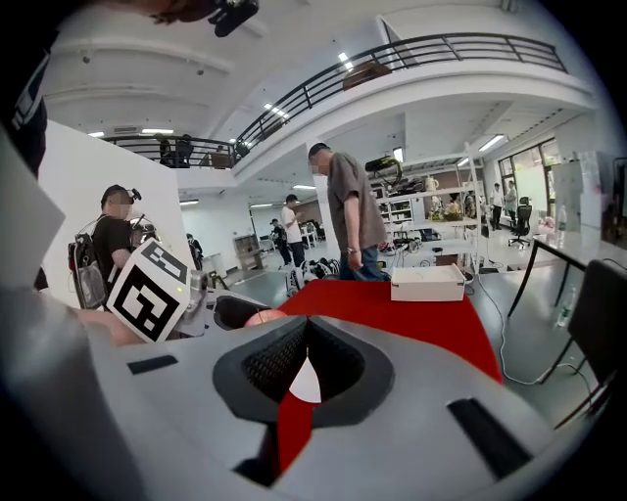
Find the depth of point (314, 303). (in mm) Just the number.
581
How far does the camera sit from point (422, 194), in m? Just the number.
1.550
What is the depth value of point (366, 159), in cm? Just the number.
382.9
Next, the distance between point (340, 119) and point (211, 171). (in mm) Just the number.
3024
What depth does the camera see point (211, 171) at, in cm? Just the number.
288.6
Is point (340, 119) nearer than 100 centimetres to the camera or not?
no
